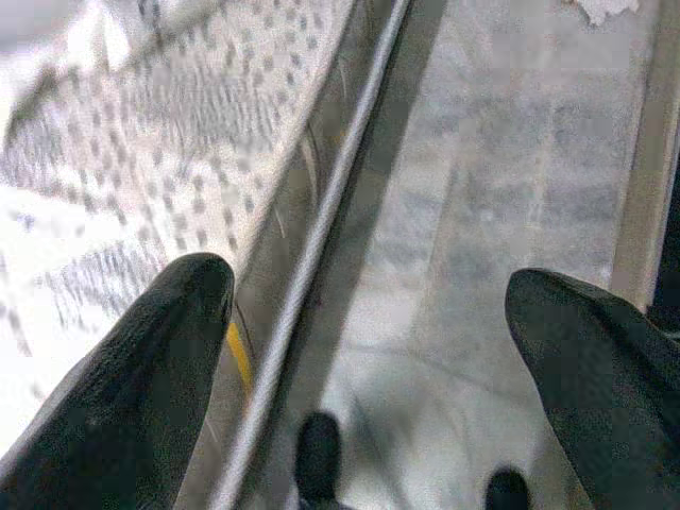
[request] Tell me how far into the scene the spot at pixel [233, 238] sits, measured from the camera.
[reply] I'd say 13.1 inches.
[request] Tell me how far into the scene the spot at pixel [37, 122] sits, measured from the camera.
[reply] I'd say 13.3 inches.
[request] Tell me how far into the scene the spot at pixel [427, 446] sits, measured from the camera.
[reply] I'd say 26.1 inches.
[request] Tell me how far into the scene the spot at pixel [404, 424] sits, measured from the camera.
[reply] I'd say 26.6 inches.
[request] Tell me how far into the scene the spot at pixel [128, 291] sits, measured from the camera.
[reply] I'd say 11.9 inches.
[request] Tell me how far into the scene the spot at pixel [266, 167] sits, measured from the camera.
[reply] I'd say 13.8 inches.
